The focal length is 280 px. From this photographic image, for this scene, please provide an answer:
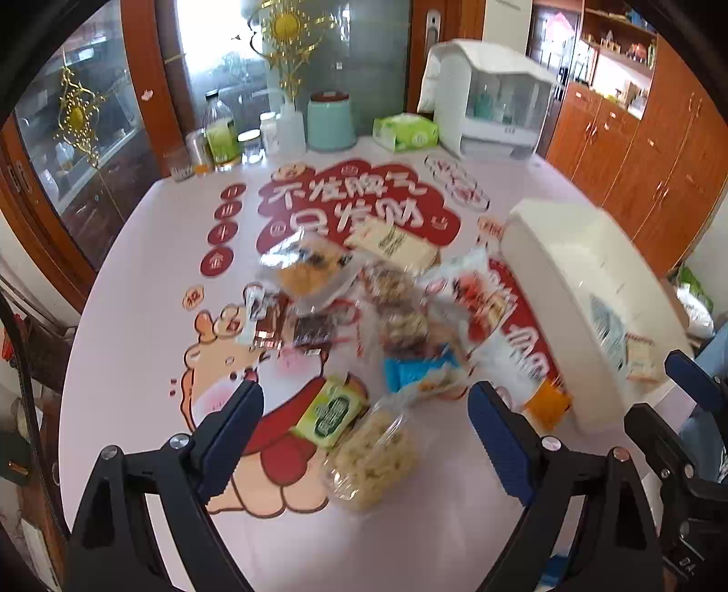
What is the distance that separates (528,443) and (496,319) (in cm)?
22.8

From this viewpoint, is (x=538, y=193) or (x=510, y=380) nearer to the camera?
(x=510, y=380)

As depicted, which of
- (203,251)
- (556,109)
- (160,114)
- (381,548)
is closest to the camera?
(381,548)

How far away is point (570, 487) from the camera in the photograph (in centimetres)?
4.6

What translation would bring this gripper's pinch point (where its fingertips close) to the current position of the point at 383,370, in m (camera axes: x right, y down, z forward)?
(0.022, 0.028, 0.151)

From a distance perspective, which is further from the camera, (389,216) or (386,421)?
(389,216)

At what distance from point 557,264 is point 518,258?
0.079m

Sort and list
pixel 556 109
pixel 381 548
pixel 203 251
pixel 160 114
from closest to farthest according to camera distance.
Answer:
pixel 381 548, pixel 203 251, pixel 160 114, pixel 556 109

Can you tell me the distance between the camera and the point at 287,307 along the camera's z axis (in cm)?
31.1

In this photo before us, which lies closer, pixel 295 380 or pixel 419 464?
pixel 419 464

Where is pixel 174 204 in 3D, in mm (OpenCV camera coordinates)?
(-408, -227, 477)

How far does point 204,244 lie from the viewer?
1.296 ft

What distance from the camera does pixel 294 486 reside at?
213 millimetres

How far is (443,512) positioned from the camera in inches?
7.79

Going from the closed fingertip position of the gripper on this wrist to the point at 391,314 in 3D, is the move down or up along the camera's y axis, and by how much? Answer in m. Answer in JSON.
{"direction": "up", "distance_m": 0.029}

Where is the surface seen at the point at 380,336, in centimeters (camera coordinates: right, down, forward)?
(1.9, 2.8, 28.2)

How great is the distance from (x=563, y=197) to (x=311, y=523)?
76.6 cm

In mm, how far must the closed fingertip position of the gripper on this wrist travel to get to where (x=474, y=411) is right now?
54

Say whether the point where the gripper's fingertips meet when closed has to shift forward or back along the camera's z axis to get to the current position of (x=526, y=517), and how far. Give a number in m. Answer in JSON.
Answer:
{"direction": "back", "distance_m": 0.088}

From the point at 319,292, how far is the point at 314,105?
46.2 centimetres

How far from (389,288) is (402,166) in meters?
0.360

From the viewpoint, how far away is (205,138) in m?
0.476

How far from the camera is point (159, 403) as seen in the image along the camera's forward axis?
249 millimetres

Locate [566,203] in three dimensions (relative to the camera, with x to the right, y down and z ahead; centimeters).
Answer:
(31.9, -16.4, 32.8)

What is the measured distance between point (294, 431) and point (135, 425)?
0.208 m

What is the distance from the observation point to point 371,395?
266 millimetres

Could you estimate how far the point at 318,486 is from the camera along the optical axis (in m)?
0.215
